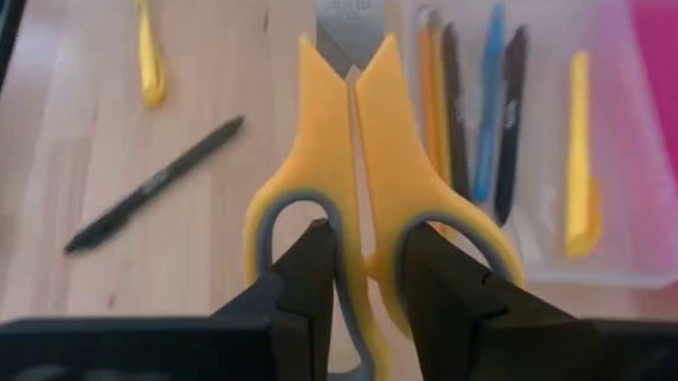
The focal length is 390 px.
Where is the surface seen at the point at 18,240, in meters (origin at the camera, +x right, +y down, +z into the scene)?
(-0.223, 0.035, 0.266)

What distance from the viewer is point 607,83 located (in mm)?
256

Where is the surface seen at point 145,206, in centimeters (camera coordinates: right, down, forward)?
(-13.3, 1.1, 26.5)

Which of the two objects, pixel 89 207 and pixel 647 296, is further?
pixel 89 207

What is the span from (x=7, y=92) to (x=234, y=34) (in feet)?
0.651

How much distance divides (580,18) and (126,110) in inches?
13.65

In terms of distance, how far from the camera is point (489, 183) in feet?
0.787

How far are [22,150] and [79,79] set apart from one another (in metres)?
0.071

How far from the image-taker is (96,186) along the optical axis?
275 mm

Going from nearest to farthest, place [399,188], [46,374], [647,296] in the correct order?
[46,374]
[399,188]
[647,296]

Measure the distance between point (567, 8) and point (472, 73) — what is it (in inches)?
3.65

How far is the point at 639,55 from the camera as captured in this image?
264mm

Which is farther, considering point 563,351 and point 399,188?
point 399,188

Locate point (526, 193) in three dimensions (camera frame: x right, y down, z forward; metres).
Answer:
(0.114, 0.002, 0.238)

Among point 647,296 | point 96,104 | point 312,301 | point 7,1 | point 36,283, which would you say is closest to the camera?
point 312,301

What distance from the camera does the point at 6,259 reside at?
10.32 inches

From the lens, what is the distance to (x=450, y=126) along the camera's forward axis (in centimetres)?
25.3

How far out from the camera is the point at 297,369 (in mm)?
51

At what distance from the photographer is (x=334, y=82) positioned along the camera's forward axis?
94mm

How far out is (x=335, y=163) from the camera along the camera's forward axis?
0.321 ft

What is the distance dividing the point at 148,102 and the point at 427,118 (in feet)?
0.682

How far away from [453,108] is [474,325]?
0.216 meters

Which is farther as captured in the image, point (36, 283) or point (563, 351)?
point (36, 283)
